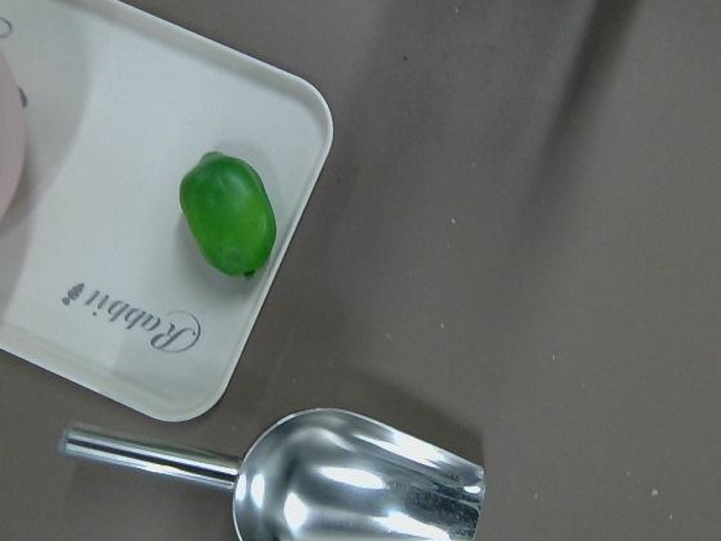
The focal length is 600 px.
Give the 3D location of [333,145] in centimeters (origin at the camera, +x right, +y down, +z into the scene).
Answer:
(-1.7, -8.0, 38.3)

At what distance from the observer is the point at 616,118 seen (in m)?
0.382

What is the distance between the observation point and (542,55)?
385 millimetres

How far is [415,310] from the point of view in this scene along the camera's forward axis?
14.85 inches

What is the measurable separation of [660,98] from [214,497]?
37.6cm

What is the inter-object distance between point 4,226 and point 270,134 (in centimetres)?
18.0

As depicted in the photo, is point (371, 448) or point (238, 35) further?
point (238, 35)

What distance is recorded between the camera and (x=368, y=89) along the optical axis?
0.386m

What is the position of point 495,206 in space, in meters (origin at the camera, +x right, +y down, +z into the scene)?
(0.085, -0.041, 0.380)

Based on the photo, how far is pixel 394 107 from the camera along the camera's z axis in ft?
1.262

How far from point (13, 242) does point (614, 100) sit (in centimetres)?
39.3

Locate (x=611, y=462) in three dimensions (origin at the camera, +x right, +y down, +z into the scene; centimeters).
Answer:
(15.4, 11.8, 37.1)

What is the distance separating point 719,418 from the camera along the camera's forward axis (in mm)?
372

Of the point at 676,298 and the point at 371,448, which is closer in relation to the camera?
the point at 371,448

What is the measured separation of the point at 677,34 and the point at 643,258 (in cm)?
14.5

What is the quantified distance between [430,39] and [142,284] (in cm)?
24.1

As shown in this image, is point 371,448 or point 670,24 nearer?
point 371,448

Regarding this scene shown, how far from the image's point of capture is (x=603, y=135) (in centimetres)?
38.1

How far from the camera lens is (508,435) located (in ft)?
1.223

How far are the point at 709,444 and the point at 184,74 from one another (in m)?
0.402

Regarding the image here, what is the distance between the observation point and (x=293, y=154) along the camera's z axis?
382mm
